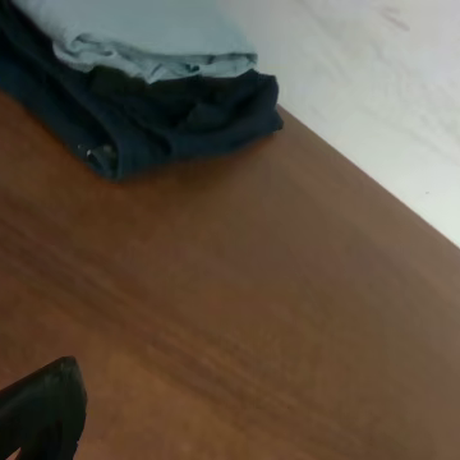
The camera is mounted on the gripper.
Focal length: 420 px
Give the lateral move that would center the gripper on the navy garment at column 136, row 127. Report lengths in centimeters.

I'd say 11.0 cm left.

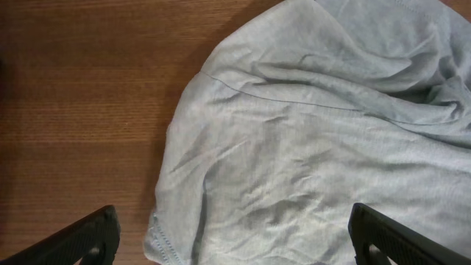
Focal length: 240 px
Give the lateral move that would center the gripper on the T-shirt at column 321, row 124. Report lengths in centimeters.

I'd say 7.2 cm right.

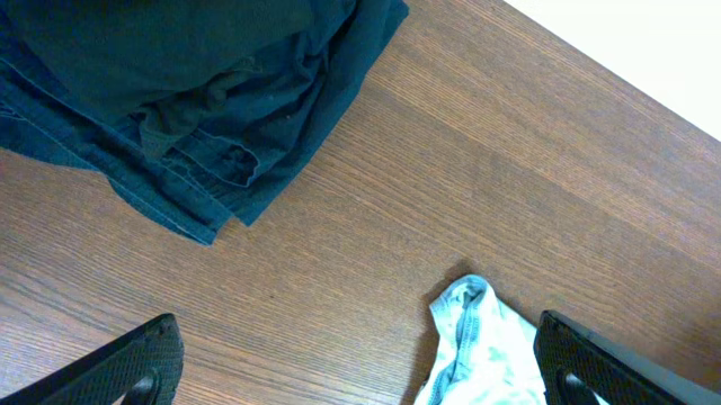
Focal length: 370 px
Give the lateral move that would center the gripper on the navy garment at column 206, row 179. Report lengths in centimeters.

I'd say 10.4 cm left.

